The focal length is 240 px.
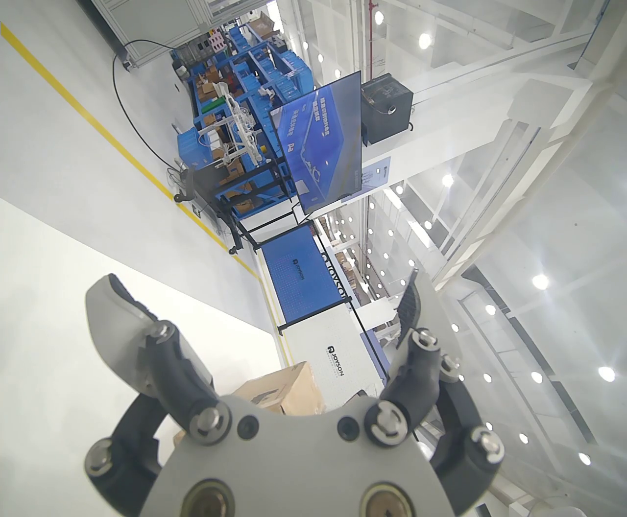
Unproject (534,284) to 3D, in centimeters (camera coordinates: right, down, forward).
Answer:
(456.8, 42.7, 431.1)

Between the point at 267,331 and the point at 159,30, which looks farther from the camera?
the point at 267,331

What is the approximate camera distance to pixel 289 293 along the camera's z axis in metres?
3.58

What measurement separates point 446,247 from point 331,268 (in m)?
3.49

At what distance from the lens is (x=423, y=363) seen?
71 mm

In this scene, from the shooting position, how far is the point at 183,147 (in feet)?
8.55

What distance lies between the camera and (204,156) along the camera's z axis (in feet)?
8.67

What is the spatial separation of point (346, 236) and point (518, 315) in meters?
4.20

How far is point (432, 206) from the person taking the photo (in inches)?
204.16

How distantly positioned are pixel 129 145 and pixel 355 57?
4.86 metres

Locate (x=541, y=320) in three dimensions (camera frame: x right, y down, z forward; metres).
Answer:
(4.747, 1.142, 4.297)

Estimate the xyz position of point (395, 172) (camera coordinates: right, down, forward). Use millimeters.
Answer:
(1494, -1409, 3623)

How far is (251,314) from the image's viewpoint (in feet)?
8.87

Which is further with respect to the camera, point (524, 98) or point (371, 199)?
point (371, 199)

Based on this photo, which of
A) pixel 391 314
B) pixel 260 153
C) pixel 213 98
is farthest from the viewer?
pixel 391 314

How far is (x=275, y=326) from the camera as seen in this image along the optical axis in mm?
3392

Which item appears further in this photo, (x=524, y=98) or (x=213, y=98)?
(x=213, y=98)

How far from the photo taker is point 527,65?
2860mm

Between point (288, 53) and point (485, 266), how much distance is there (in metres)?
6.04

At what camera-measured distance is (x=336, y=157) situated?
250.6 cm

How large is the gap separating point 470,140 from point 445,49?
155.9 centimetres

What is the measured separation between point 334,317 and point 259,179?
6.711ft

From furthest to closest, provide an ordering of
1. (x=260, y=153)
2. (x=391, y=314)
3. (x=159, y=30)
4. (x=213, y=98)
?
1. (x=391, y=314)
2. (x=213, y=98)
3. (x=260, y=153)
4. (x=159, y=30)
